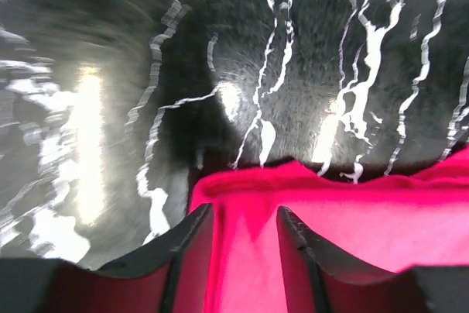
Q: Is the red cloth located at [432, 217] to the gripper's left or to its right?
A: Right
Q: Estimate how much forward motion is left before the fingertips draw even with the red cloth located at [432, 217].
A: ~0.028 m
